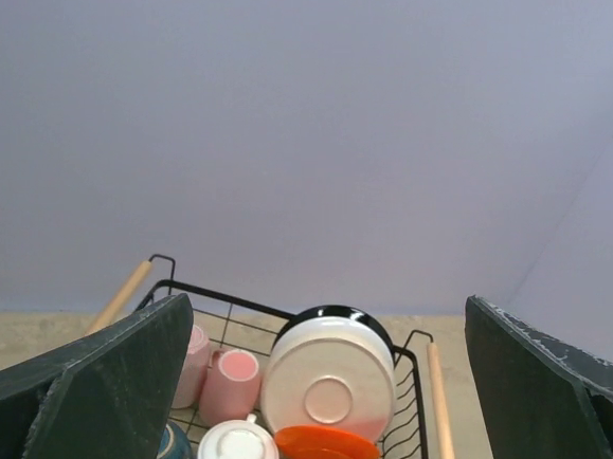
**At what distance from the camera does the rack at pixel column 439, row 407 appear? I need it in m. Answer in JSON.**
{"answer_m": 0.591}

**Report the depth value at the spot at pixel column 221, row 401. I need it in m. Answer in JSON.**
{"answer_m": 0.670}

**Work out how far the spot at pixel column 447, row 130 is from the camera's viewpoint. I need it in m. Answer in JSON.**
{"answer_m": 0.820}

